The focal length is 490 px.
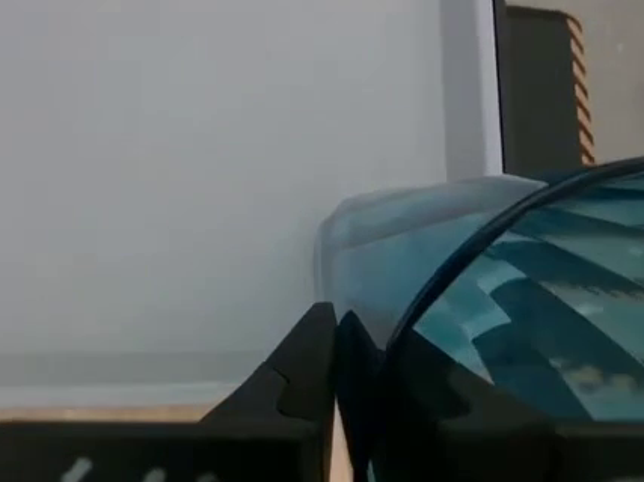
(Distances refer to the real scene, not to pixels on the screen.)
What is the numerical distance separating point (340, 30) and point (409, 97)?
0.171 ft

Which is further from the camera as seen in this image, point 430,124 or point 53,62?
point 430,124

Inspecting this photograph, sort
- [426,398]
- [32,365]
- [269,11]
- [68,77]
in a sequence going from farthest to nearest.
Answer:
[269,11] > [68,77] > [32,365] > [426,398]

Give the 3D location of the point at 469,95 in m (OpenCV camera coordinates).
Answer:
(0.077, -0.077, 0.263)

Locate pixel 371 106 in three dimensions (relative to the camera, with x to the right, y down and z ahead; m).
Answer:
(0.026, -0.072, 0.265)

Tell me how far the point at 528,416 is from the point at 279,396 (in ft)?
0.100

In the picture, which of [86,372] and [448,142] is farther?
[448,142]

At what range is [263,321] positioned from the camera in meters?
0.238

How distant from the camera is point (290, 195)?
249 millimetres

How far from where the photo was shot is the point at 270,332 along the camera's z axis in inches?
9.38

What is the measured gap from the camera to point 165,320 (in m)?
0.228

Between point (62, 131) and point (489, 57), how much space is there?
219 mm

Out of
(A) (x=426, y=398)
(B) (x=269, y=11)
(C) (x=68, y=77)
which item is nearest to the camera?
(A) (x=426, y=398)

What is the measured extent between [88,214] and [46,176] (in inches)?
1.05

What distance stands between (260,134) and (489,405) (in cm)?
20.8

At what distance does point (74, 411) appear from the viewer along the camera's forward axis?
0.647ft

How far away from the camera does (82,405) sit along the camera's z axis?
0.656ft

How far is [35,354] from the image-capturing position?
0.213 meters

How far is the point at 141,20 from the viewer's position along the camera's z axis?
0.244m

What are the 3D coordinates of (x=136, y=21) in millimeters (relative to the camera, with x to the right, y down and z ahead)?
(-95, -112, 243)

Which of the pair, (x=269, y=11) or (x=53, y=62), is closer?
(x=53, y=62)

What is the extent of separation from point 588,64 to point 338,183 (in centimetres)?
127.4

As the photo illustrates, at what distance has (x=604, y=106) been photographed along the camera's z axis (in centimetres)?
125.4
